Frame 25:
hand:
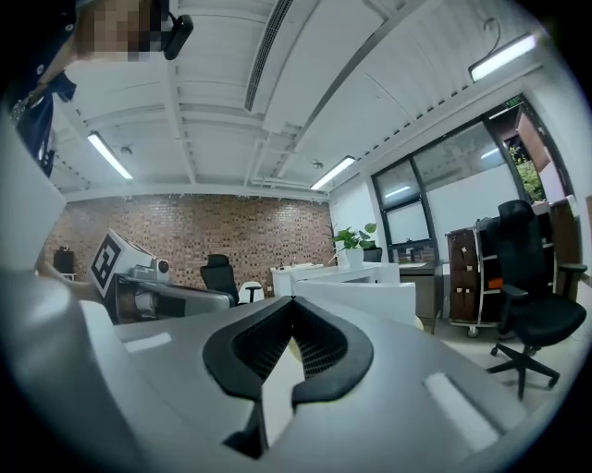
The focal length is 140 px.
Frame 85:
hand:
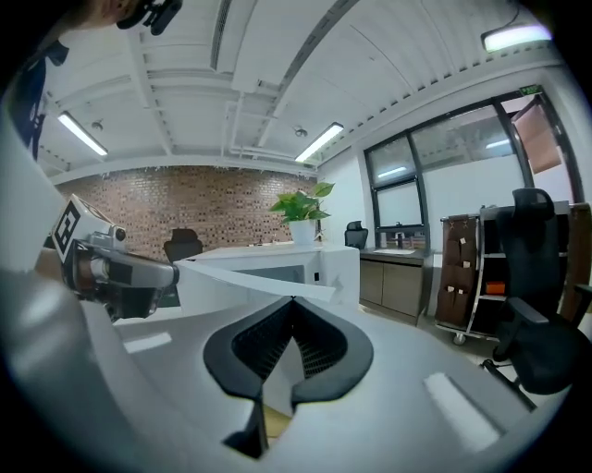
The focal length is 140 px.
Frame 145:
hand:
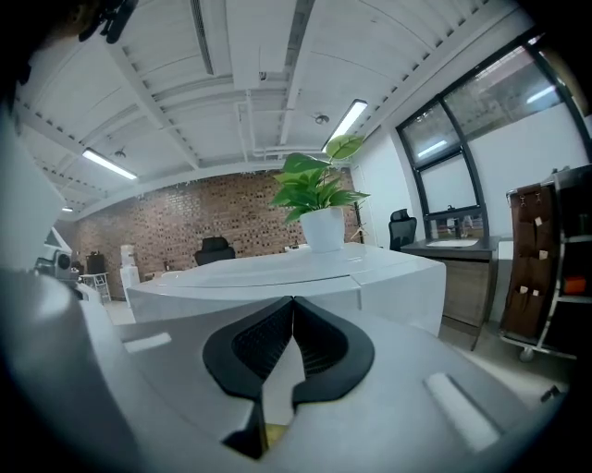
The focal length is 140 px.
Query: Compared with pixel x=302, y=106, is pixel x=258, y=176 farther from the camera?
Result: Yes.
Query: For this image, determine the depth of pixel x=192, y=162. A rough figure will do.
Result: 217 centimeters.
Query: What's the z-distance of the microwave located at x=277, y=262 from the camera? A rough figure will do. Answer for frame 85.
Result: 32 centimeters.
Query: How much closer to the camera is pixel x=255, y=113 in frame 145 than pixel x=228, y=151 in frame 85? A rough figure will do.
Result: 91 centimeters.
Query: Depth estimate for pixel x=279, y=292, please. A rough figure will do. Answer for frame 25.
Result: 257 centimeters.
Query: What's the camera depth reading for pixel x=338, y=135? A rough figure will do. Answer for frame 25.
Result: 202 centimeters.
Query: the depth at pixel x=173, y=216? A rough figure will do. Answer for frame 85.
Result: 209 centimeters.
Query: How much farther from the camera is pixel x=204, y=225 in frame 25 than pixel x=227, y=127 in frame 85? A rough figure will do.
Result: 61 centimeters.
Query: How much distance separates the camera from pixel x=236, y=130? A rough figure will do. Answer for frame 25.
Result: 169 centimeters.
